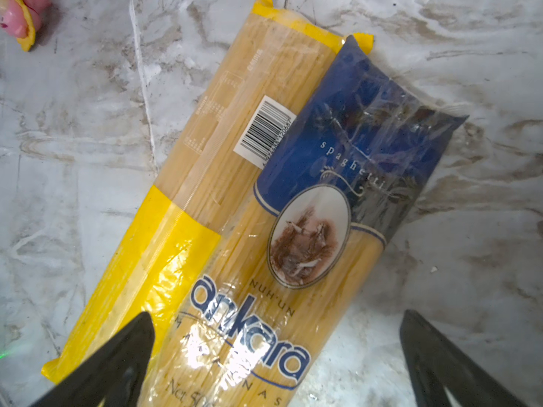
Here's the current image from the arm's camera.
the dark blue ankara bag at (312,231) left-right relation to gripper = right
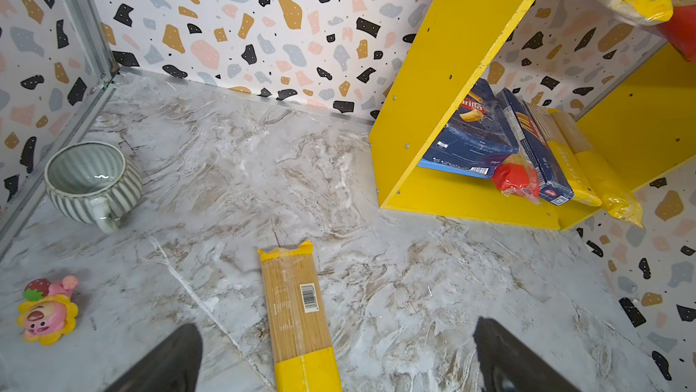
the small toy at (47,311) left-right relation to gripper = left
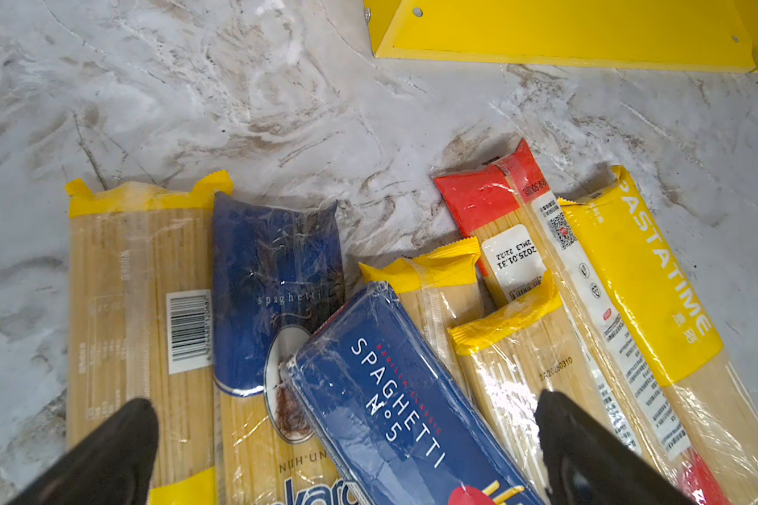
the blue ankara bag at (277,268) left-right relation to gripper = left
